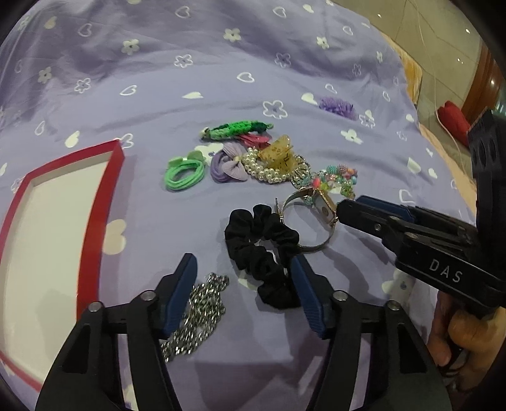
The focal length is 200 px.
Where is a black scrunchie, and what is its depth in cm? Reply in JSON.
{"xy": [262, 249], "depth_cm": 13.7}
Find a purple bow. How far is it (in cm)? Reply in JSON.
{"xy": [228, 164], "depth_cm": 20.0}
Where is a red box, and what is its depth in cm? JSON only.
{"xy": [94, 202], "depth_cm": 13.9}
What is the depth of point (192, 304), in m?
0.13
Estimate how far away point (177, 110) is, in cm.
26.8
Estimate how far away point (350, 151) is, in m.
0.25
